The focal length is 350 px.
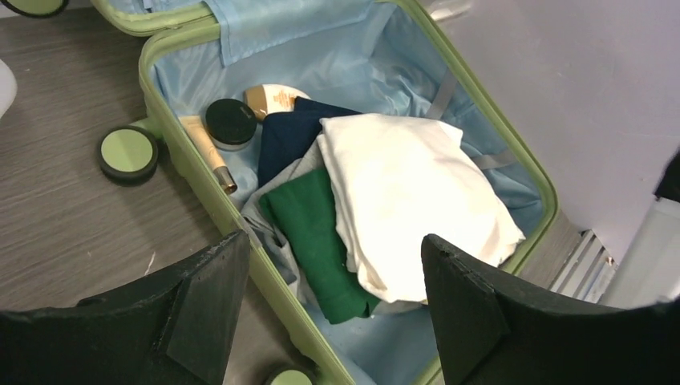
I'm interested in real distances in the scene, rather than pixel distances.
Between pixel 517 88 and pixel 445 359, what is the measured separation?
0.720 metres

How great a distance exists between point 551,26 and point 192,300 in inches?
29.22

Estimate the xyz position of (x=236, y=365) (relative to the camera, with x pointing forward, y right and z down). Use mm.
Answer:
(363, -109, 180)

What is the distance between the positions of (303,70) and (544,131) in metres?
0.506

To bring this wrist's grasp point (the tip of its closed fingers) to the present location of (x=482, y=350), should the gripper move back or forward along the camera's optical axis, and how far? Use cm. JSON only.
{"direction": "back", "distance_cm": 6.6}

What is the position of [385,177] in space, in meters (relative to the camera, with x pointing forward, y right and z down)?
(0.381, 0.050, -0.019)

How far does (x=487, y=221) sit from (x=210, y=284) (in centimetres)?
38.8

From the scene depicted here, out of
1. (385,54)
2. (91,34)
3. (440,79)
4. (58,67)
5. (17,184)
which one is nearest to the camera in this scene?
(17,184)

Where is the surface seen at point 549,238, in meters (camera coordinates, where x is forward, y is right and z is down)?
(0.654, 0.399, 0.083)

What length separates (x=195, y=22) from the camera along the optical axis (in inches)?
13.91

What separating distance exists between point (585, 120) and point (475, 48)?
0.255 metres

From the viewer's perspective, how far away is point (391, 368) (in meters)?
0.360

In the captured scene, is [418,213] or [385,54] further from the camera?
[385,54]

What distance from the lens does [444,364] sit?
0.113 meters

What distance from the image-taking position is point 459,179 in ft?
1.400

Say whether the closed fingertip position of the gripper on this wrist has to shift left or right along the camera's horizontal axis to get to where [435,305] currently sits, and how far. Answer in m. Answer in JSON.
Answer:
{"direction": "right", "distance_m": 0.037}

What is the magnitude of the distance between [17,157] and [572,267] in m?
0.843

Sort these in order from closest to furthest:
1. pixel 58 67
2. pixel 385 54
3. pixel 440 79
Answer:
1. pixel 58 67
2. pixel 440 79
3. pixel 385 54

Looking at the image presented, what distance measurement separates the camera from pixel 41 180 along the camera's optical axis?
34.7 centimetres

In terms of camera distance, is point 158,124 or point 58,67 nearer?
point 158,124

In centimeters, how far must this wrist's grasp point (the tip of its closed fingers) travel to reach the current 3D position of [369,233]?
19.3

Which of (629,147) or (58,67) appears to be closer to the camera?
(58,67)

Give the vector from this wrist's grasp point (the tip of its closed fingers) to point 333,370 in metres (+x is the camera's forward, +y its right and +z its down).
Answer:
(0.145, -0.003, 0.132)

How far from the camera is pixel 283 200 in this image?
0.347 meters

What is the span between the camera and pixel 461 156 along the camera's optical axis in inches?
18.24

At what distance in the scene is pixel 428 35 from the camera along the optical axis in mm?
524

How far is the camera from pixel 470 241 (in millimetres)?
404
